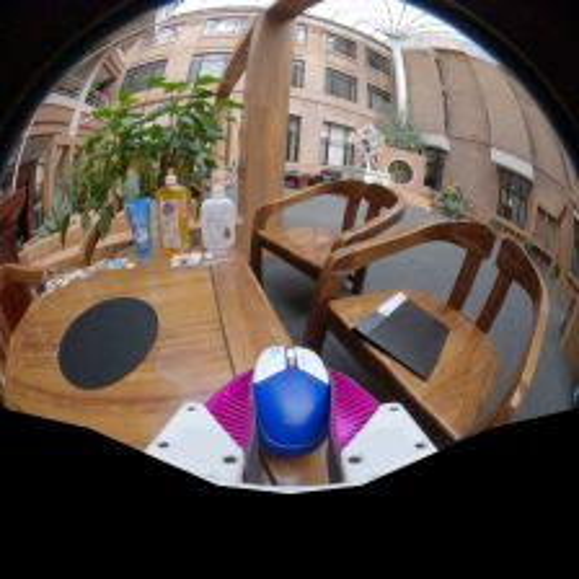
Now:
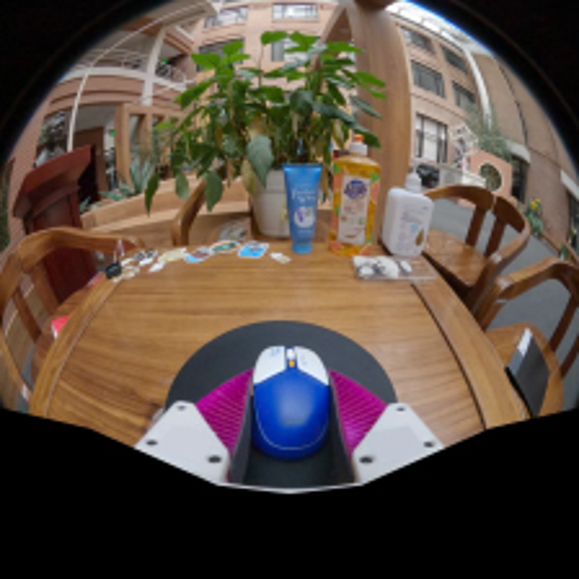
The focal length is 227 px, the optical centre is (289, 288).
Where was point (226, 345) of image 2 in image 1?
[88, 313]
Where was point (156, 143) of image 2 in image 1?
[75, 175]
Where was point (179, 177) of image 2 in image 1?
[84, 213]
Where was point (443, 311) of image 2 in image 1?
[225, 280]
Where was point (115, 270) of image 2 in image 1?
[42, 289]
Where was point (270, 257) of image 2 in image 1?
[125, 266]
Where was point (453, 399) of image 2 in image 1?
[202, 330]
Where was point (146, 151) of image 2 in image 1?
[66, 185]
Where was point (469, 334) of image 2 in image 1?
[241, 291]
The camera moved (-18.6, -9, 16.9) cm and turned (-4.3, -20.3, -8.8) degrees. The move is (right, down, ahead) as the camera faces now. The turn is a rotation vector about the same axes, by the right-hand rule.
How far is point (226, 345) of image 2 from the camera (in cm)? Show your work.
Same point in image 1: (88, 313)
Lens distortion: too large to triangulate
Depth ≈ 23.4 cm
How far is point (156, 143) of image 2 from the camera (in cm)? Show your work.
Same point in image 1: (75, 175)
Lens distortion: too large to triangulate
Depth ≈ 408.0 cm
